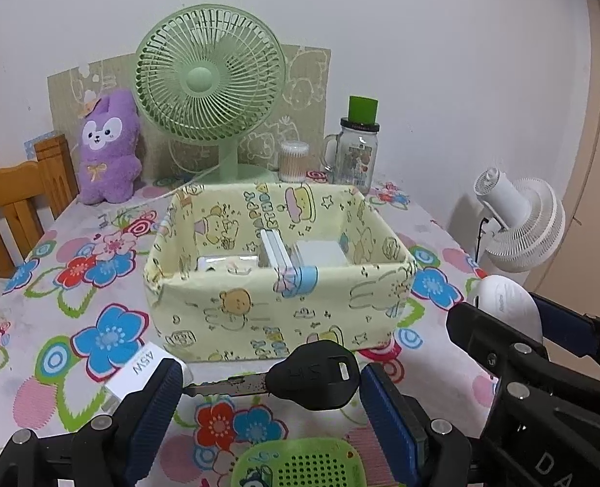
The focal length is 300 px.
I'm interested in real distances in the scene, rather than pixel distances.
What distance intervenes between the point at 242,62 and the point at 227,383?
37.2 cm

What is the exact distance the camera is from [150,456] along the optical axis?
0.061 meters

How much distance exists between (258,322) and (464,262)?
35.2 centimetres

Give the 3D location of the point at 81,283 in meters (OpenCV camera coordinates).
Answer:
(-0.269, 0.041, 0.297)

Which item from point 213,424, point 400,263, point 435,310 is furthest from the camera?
point 435,310

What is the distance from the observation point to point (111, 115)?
44.5 cm

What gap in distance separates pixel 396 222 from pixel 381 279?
310 millimetres

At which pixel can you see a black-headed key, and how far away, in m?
[306, 380], 0.112 m

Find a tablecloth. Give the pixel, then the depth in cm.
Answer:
(38,413), 15.1 cm

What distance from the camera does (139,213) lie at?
45.1cm

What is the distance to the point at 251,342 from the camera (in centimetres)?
22.1

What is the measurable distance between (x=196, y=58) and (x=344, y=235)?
296 mm

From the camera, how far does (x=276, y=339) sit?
0.222m

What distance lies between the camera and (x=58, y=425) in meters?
0.150

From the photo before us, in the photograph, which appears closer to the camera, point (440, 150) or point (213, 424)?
point (213, 424)

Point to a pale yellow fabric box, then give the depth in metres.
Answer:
(281, 306), 0.201 metres

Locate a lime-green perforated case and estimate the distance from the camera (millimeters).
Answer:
(299,484), 148 millimeters

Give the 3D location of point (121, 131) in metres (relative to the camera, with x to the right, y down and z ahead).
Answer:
(-0.316, -0.219, 0.451)

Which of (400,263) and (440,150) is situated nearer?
(400,263)

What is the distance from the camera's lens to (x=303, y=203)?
329 millimetres

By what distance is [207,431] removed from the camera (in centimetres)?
18.0
